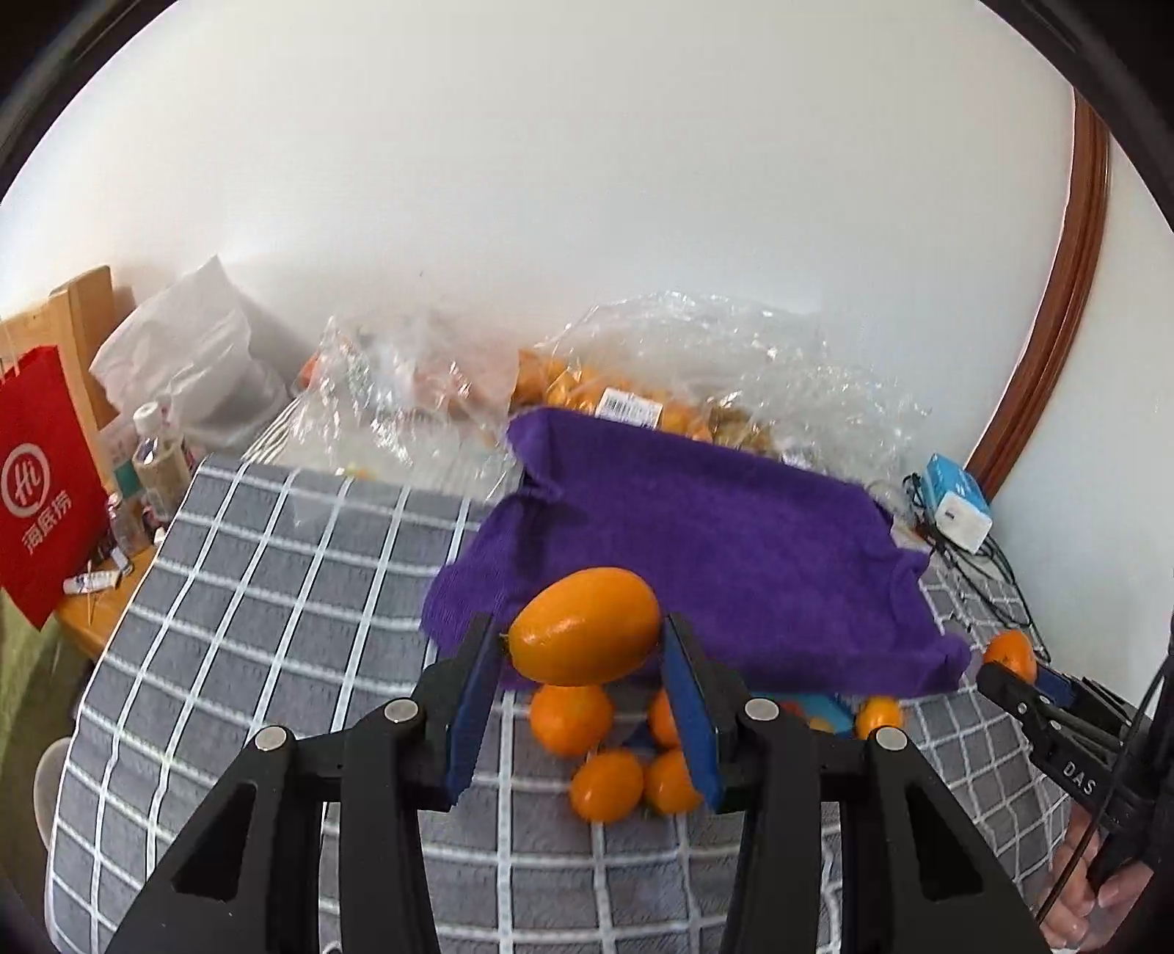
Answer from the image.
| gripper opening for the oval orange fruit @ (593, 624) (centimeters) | 2.9 |
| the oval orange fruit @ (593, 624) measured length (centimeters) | 4.1 |
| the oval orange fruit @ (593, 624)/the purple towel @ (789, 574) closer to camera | oval orange fruit |
